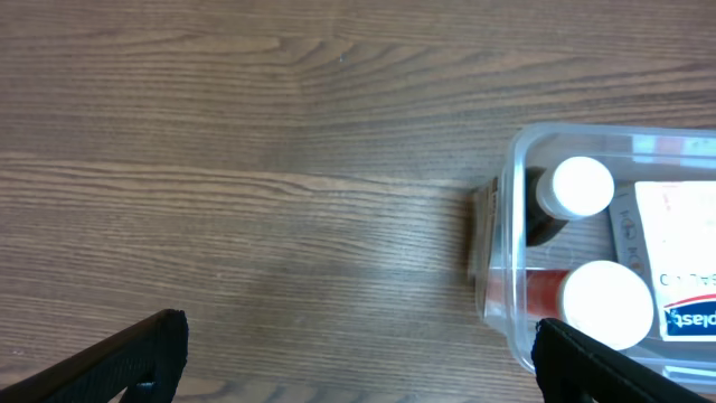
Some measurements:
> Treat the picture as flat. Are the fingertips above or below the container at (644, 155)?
Below
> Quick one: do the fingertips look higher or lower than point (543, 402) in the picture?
Higher
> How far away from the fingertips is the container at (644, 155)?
Around 22.1 cm
